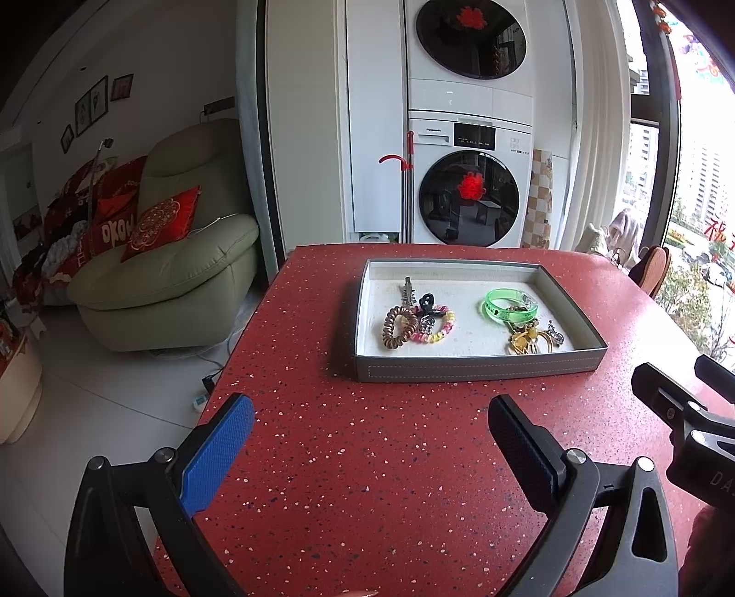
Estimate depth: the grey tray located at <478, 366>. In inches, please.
10.1 inches

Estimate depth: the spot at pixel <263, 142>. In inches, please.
34.3 inches

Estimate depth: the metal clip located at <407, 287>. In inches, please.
15.8 inches

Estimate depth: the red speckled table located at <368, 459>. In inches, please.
8.2 inches

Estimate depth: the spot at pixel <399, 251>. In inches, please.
21.2 inches

